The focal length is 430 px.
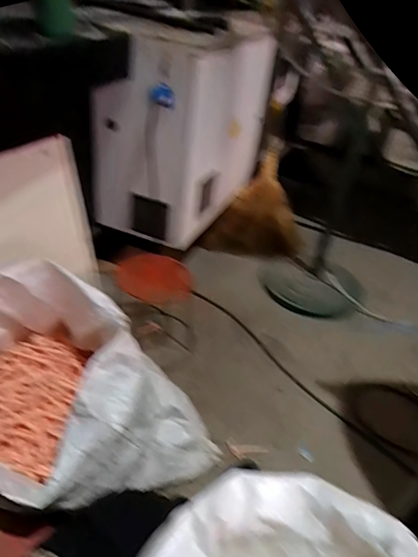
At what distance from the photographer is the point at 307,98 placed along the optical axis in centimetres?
217.5

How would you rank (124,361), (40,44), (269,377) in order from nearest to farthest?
(124,361)
(40,44)
(269,377)

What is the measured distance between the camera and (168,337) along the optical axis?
134.3 centimetres

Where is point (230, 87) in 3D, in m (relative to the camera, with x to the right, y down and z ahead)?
(0.071, -0.622, 1.406)

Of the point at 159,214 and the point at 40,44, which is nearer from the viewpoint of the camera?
the point at 40,44

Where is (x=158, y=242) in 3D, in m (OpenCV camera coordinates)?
(-0.174, -0.124, 1.485)

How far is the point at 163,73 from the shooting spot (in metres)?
1.273

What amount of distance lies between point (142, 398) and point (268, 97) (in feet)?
4.739

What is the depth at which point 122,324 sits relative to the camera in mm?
793

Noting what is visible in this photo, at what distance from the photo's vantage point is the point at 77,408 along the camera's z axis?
72.0 centimetres

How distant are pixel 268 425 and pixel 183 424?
1.250 ft

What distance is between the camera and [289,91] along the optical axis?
2102 mm

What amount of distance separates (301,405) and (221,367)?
267 millimetres

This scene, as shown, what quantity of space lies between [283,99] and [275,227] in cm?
73.6

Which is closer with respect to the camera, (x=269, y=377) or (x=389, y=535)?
(x=389, y=535)

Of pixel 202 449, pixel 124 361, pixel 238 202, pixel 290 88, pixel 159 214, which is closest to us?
pixel 124 361

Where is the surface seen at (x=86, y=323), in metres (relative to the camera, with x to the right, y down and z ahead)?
(-0.284, 0.104, 1.001)

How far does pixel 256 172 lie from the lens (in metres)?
1.980

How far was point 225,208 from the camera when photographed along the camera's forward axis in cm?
178.0

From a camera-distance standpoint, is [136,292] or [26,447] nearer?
[26,447]

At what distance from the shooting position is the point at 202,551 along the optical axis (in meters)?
0.424

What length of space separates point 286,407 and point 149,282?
0.604 metres

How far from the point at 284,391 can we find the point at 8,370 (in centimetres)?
78.8
